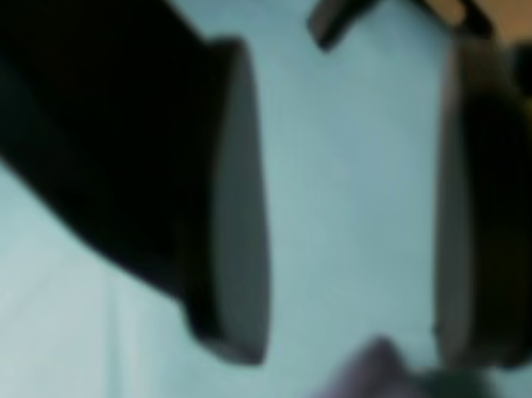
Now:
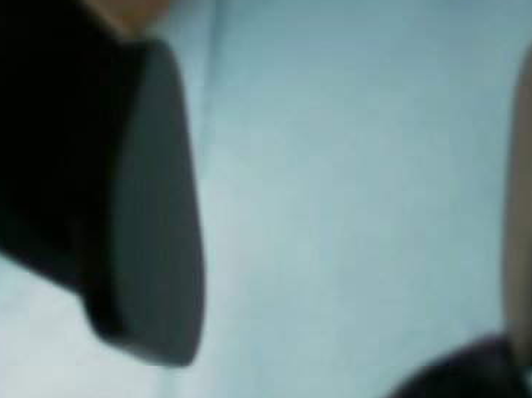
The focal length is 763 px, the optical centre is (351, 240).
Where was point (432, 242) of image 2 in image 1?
[324, 275]
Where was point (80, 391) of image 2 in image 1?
out of view
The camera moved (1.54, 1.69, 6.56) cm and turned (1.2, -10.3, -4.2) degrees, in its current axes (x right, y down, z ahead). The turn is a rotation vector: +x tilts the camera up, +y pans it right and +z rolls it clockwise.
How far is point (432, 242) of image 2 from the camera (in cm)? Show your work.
Match in image 1: (324, 275)
Lens distortion: small
Without the rotation = (324, 275) rotated by (-1.2, 10.3, 4.2) degrees = (459, 294)
Parallax in y = 294 − 242 = 52 px
Pixels from centre = 294 − 240 = 54 px
Depth = (focal length × move down − pixels from centre × move ahead) ÷ parallax = (763 × 1.69 − 54 × 6.56) ÷ 52 = (1289.47 − 354.24) ÷ 52 = 935.23 ÷ 52 = 18.0 cm
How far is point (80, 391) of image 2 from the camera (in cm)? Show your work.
Match in image 1: out of view, so can't triangulate
Depth by eye ≈ 28.2 cm
